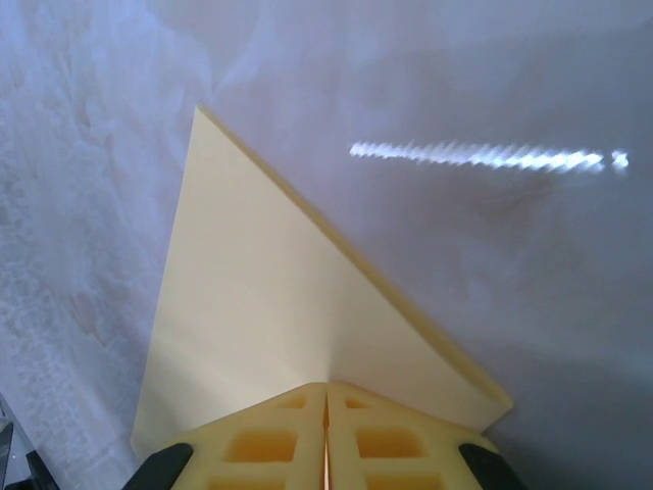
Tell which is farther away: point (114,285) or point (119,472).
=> Point (119,472)
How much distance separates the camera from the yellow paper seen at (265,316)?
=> 103 millimeters
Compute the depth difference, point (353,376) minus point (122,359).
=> -98 millimeters
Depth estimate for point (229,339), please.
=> 118 millimeters
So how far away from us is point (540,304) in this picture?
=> 58 millimeters
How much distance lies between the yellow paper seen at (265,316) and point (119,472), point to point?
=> 211 millimeters
